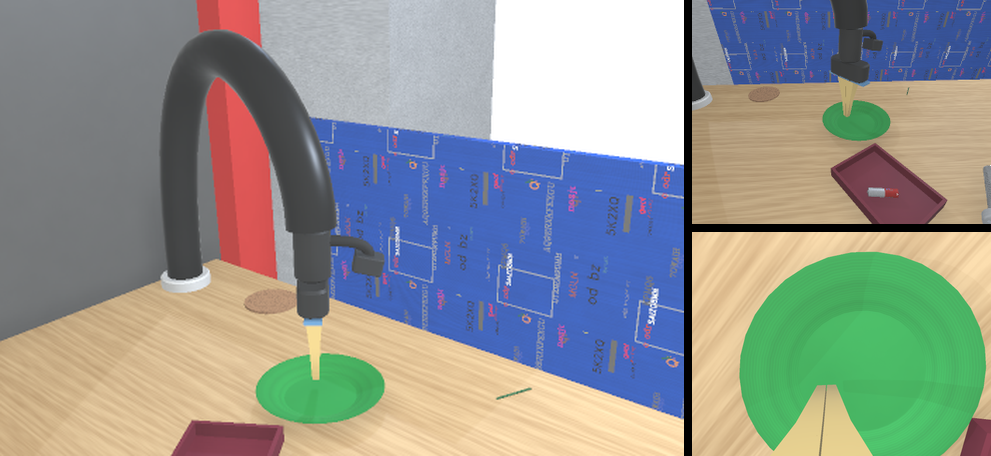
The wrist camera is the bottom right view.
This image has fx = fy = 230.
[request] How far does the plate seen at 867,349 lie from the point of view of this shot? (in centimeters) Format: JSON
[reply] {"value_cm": 17.1}
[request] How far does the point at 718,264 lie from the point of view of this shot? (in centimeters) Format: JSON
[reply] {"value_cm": 15.8}
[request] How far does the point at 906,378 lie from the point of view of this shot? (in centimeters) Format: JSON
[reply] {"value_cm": 17.7}
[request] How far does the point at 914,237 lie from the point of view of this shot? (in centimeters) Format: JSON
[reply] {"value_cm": 15.8}
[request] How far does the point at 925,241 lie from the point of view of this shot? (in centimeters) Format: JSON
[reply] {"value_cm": 15.9}
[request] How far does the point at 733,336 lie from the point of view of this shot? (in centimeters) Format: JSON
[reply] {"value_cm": 17.0}
